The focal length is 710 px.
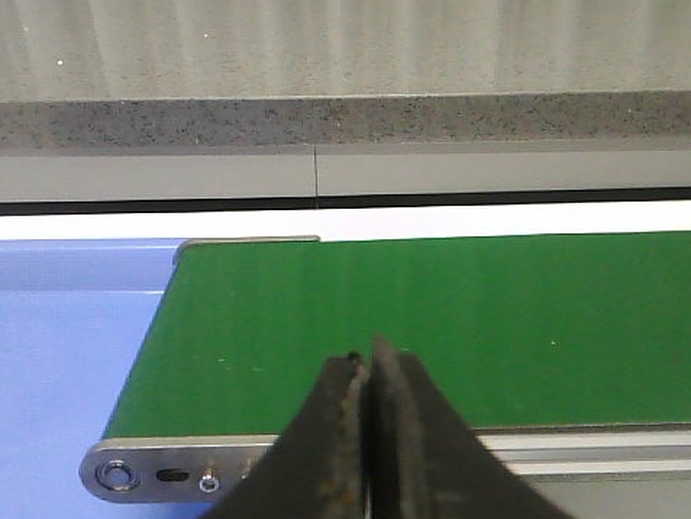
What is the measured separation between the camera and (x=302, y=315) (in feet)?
1.093

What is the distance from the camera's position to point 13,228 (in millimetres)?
566

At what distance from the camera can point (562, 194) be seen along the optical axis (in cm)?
58.9

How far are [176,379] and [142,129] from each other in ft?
1.006

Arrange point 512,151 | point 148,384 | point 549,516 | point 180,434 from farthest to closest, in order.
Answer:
point 512,151 > point 148,384 > point 180,434 > point 549,516

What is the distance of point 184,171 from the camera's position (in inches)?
22.80

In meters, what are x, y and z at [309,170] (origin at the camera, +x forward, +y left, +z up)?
(0.578, 0.029, 0.072)

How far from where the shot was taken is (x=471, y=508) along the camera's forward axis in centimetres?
6.9

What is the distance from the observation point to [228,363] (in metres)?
0.305

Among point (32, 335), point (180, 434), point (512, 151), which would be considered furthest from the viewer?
point (512, 151)

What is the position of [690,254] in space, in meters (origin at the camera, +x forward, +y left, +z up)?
(0.367, -0.178, 0.003)

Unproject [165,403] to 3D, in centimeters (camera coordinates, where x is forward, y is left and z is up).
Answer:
(28.3, 7.0, -5.6)

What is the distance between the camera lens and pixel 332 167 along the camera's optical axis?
1.888ft

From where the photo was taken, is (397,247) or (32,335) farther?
(32,335)

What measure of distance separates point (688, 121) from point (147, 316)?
1.386 feet

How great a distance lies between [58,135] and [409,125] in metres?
0.268

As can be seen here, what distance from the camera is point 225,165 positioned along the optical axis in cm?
57.6

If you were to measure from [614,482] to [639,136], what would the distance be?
0.351 m

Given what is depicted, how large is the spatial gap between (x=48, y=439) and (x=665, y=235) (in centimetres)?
33.6

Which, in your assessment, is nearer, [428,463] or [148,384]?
[428,463]

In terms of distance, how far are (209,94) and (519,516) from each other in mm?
515

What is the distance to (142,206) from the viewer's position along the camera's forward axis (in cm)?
59.2

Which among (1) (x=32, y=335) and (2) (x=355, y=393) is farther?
(1) (x=32, y=335)
